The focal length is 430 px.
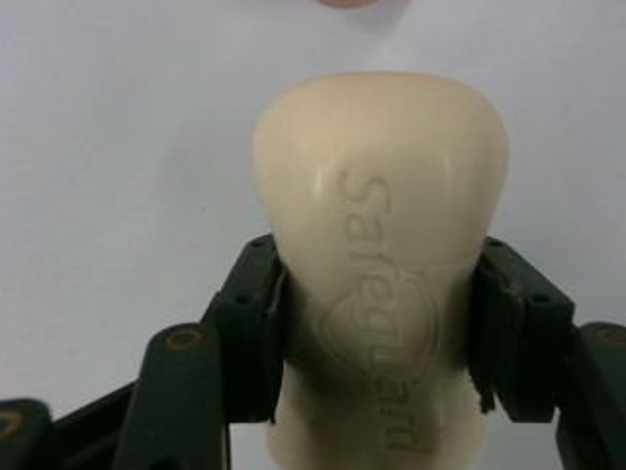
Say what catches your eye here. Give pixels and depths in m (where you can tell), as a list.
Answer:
- pink soap dish [347,2]
- soap bar [380,265]: 0.075 m

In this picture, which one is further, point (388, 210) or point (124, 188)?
point (124, 188)

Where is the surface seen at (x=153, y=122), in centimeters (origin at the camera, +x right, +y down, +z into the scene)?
(-5.5, -3.9, 15.2)

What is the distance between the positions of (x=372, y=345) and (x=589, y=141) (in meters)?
0.113

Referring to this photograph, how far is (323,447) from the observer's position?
87 millimetres

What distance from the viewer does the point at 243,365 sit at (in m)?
0.073

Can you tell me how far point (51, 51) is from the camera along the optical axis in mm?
151

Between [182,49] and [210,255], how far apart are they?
71mm

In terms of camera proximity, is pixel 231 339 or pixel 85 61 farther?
pixel 85 61

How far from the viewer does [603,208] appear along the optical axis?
13.9 centimetres

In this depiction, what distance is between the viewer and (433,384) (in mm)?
80

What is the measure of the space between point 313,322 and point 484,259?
3.8cm

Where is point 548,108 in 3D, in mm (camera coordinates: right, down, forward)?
(79, -42, 136)

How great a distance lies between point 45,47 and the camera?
0.151 meters

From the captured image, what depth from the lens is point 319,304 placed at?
0.263ft

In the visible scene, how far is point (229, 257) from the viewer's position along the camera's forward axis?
15.7 centimetres

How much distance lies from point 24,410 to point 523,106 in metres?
0.150

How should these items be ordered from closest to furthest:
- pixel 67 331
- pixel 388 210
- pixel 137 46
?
pixel 388 210, pixel 137 46, pixel 67 331
